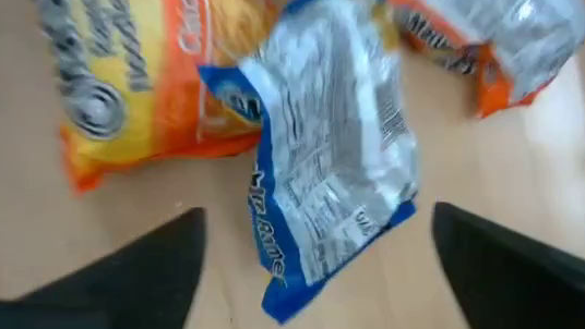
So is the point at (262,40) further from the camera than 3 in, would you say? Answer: Yes.
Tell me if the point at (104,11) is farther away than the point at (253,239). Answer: No.
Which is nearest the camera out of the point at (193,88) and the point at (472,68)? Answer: The point at (193,88).
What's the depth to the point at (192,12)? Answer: 5.8 in.
